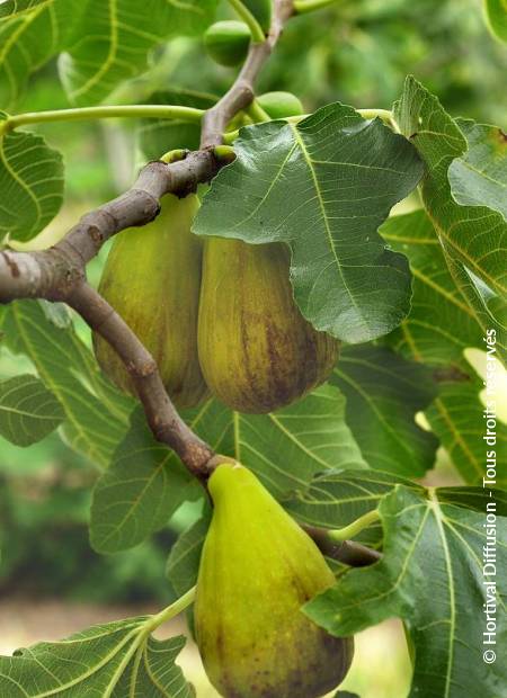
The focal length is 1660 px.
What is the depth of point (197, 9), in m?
0.792
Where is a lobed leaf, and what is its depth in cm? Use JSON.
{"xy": [230, 436], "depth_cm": 72.8}
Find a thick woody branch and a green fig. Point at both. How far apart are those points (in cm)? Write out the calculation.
Thick woody branch: at (143, 378), depth ~ 59.4 cm
Green fig: at (159, 297), depth ~ 62.6 cm
Difference in the image plane ~ 3.0 cm
Depth difference = 62.6 - 59.4 = 3.2 cm
Distance = sqrt(difference in the image plane**2 + depth difference**2) = sqrt(3.0**2 + 3.2**2) = 4.4 cm
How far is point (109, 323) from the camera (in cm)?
58.0
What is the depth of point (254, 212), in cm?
58.0
